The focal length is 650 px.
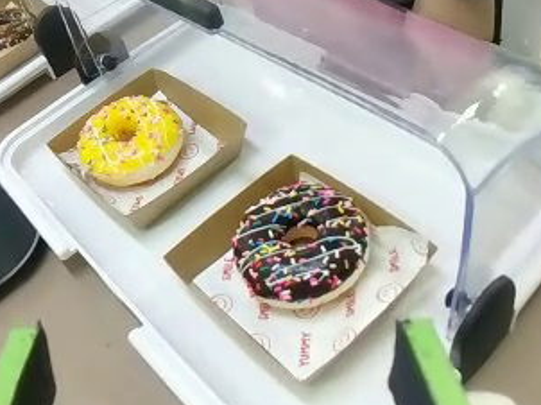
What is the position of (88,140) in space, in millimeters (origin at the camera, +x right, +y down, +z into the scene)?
(-156, -53, 547)

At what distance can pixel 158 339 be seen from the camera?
0.426 m

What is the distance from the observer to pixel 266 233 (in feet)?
1.451

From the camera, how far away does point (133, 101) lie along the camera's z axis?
1.844 feet

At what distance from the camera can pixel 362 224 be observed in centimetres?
42.6

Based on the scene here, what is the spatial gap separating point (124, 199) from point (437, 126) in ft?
1.033

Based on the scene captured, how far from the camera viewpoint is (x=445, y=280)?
412mm

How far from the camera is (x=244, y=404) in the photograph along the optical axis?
398mm

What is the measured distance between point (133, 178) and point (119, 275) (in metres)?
0.082

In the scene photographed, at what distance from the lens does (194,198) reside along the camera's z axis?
0.519m

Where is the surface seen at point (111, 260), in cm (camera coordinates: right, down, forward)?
(-12.4, 4.7, 50.4)

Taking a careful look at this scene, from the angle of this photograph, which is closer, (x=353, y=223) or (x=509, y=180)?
(x=509, y=180)

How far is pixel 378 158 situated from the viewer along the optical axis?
49.7 centimetres

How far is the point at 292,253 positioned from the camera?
42.3 cm

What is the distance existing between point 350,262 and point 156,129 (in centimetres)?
21.1

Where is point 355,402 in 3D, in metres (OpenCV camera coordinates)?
(0.051, 0.117, 0.370)

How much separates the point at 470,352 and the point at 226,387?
15.4 cm

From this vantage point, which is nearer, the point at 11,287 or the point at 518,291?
the point at 518,291

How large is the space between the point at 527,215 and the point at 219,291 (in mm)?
210

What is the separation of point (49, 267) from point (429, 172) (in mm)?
318

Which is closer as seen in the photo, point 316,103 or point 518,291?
point 518,291
